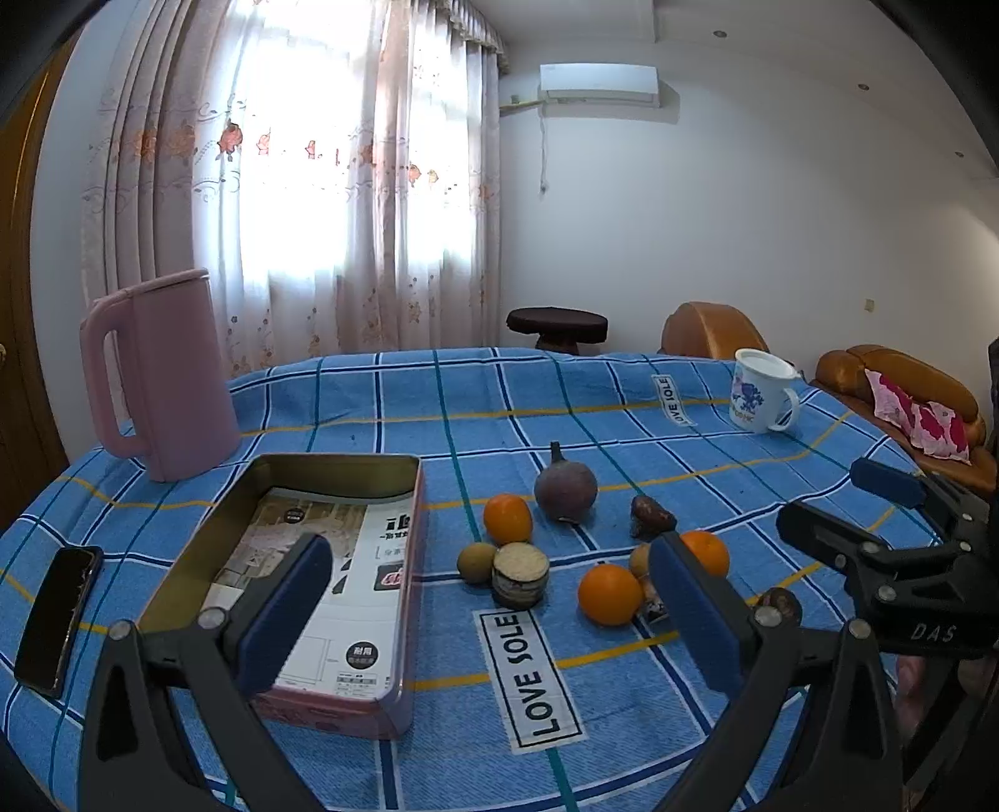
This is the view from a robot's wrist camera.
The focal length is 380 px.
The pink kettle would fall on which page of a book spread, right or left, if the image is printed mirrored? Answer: Right
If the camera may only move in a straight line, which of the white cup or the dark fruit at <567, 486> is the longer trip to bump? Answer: The white cup
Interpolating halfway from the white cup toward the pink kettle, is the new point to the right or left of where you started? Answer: Left
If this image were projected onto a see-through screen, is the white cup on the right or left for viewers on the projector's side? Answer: Right
